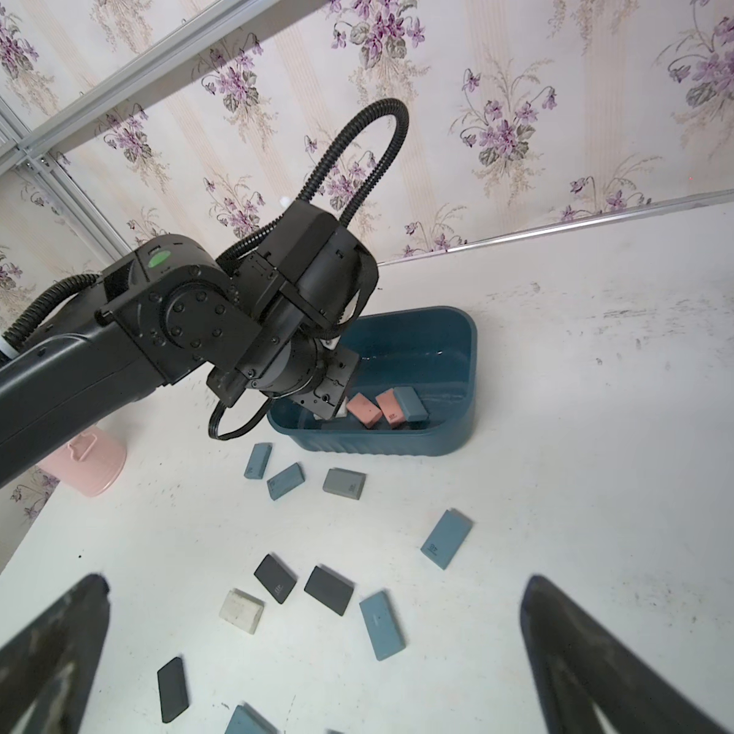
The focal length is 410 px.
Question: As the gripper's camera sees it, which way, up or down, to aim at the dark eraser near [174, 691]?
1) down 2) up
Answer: 1

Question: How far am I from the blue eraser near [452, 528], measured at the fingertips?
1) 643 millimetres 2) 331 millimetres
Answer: 2

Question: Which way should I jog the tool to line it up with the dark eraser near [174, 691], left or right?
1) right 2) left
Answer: 2

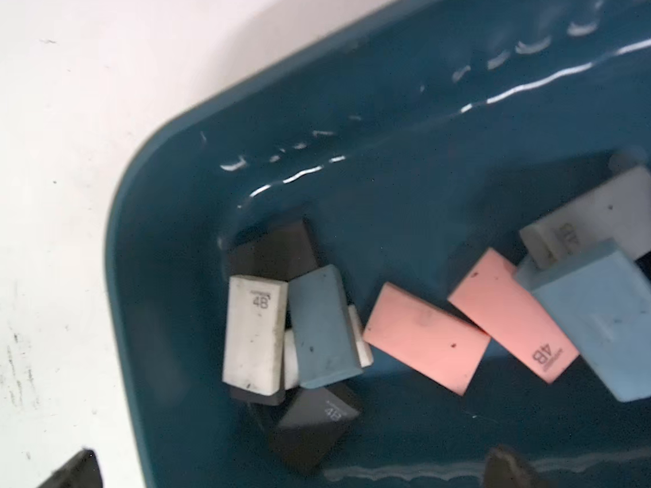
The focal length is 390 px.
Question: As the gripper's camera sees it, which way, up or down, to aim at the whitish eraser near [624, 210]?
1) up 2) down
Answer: 1

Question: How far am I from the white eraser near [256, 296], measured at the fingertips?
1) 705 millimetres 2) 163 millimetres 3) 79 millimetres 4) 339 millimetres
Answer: 3

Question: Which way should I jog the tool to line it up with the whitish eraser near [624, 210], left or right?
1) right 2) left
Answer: 1

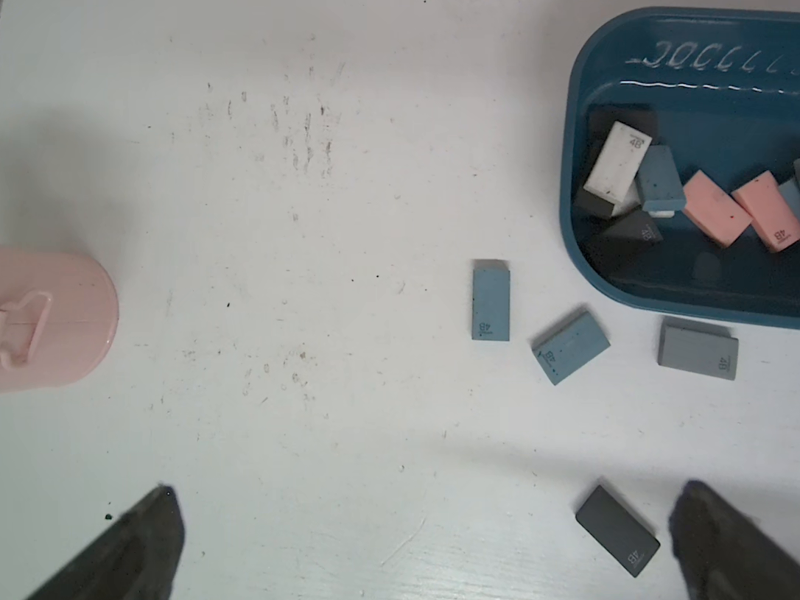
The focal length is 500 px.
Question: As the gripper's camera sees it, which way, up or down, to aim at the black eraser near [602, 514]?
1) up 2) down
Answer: 2

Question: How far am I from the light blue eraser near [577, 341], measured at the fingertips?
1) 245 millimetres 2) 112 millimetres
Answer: 1

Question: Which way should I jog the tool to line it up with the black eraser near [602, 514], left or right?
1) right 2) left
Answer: 1

